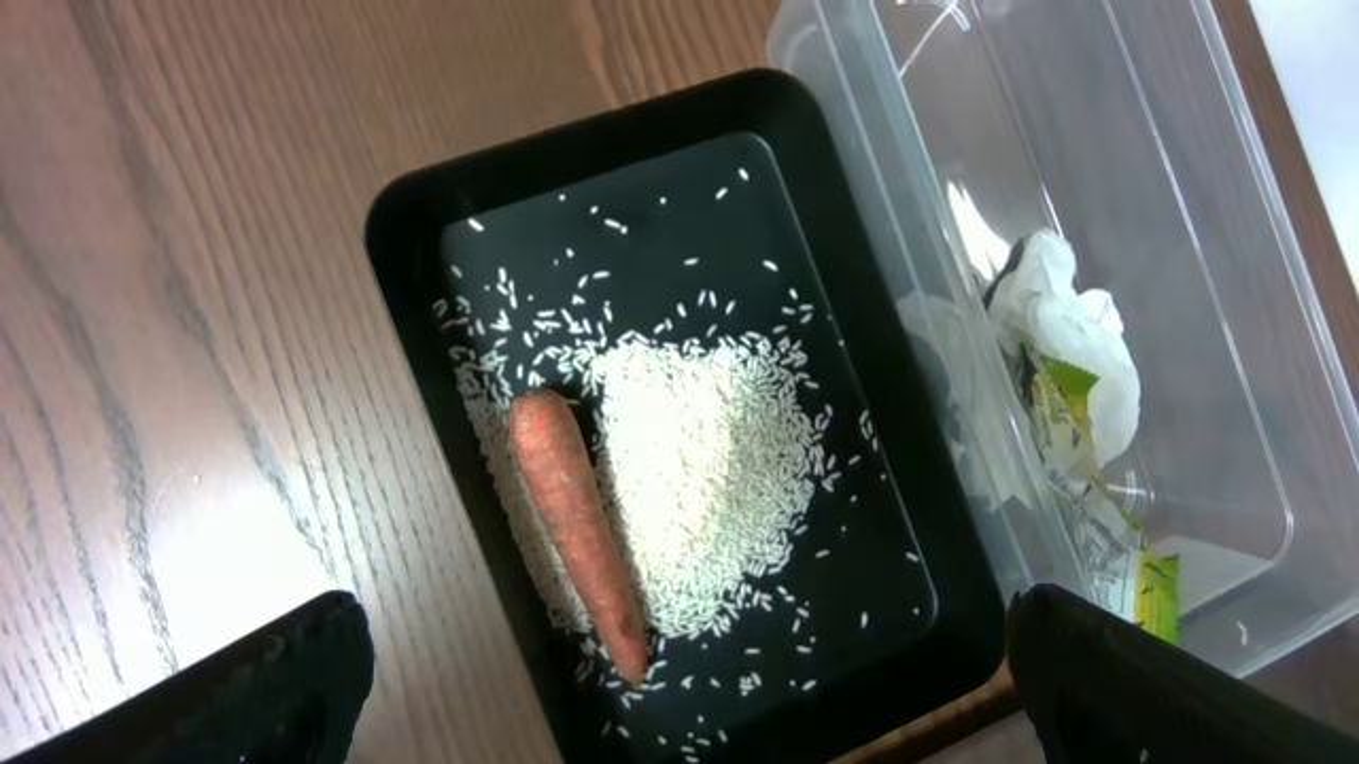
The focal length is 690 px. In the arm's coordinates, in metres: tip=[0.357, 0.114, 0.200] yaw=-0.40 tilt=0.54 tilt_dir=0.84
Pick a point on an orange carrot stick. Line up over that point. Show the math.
Orange carrot stick: pixel (585, 533)
Spot straight below the gripper: (592, 489)
Error right in the image ≈ -0.002 m
Error up in the image ≈ -0.017 m
Image right, in the arm's axes = (cos(yaw), sin(yaw)) = (cos(-0.40), sin(-0.40)) = (0.921, -0.389)
Image up, in the arm's axes = (-sin(yaw), cos(yaw)) = (0.389, 0.921)
Move = error right × image right + error up × image up = -0.002 × (0.921, -0.389) + (-0.017) × (0.389, 0.921) = (-0.008, -0.015) m
Target = tip + move = (0.357, 0.114) + (-0.008, -0.015) = (0.349, 0.099) m
Length of the move = √((-0.008)² + (-0.015)²) = 0.017 m
Lined up to begin with (within 0.02 m)? 0.017 < 0.02, so yes
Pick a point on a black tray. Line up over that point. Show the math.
Black tray: pixel (415, 221)
Spot straight below the gripper: (592, 489)
Error right in the image ≈ -0.074 m
Error up in the image ≈ 0.108 m
Image right, in the arm's axes = (cos(yaw), sin(yaw)) = (cos(-0.40), sin(-0.40)) = (0.921, -0.389)
Image up, in the arm's axes = (-sin(yaw), cos(yaw)) = (0.389, 0.921)
Move = error right × image right + error up × image up = -0.074 × (0.921, -0.389) + 0.108 × (0.389, 0.921) = (-0.026, 0.128) m
Target = tip + move = (0.357, 0.114) + (-0.026, 0.128) = (0.331, 0.242) m
Length of the move = √((-0.026)² + 0.128²) = 0.131 m
Lined up to begin with (within 0.02 m)? 0.131 ≥ 0.02, so no
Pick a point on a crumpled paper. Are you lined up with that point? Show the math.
Crumpled paper: pixel (1062, 327)
Spot straight below the gripper: (592, 489)
Error right in the image ≈ 0.208 m
Error up in the image ≈ 0.071 m
Image right, in the arm's axes = (cos(yaw), sin(yaw)) = (cos(-0.40), sin(-0.40)) = (0.921, -0.389)
Image up, in the arm's axes = (-sin(yaw), cos(yaw)) = (0.389, 0.921)
Move = error right × image right + error up × image up = 0.208 × (0.921, -0.389) + 0.071 × (0.389, 0.921) = (0.219, -0.016) m
Target = tip + move = (0.357, 0.114) + (0.219, -0.016) = (0.576, 0.098) m
Length of the move = √(0.219² + (-0.016)²) = 0.220 m
Lined up (within 0.02 m)? 0.220 ≥ 0.02, so no
